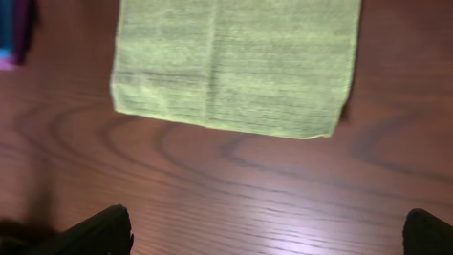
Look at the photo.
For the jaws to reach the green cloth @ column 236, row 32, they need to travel 3 cm left, 2 cm up and 26 cm forward.
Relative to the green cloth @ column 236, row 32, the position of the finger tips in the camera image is lower.
